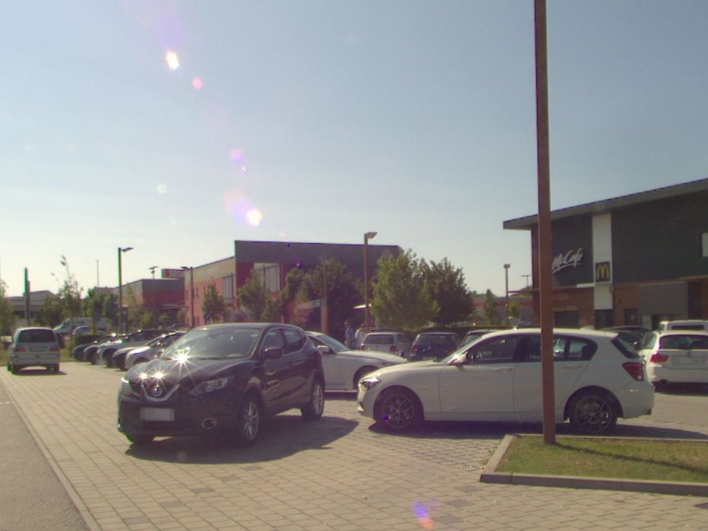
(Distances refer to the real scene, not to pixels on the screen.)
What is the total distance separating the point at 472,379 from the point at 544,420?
43.6 inches

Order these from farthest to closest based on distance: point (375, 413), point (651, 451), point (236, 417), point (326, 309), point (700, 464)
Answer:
point (326, 309) > point (375, 413) > point (236, 417) > point (651, 451) > point (700, 464)

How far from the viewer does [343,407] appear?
1375 centimetres

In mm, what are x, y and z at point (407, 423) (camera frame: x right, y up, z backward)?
(766, -2196, -10444)

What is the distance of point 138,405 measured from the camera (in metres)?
8.99

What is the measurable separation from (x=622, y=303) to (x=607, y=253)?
3521mm

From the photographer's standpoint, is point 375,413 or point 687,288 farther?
point 687,288

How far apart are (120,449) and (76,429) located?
2532mm

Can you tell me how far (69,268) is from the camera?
46.1 metres

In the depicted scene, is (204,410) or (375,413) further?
(375,413)

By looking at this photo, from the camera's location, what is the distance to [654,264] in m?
47.4

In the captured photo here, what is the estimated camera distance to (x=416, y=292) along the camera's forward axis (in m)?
34.3

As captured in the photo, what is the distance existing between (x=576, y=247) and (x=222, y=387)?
47615 mm

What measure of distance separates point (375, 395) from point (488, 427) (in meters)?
1.83

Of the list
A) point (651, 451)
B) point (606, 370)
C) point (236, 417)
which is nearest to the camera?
point (651, 451)

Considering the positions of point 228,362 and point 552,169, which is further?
point 228,362

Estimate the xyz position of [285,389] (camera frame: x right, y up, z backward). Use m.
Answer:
(-1.01, -1.73, -10.46)

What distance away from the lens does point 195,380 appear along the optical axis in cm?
894

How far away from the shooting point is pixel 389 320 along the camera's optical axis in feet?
114

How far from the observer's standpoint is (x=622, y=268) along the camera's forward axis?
49571 mm

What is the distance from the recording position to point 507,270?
54476 mm

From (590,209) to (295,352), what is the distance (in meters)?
42.1

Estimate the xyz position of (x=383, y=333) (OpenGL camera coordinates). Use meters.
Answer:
(1.12, -2.57, -28.51)
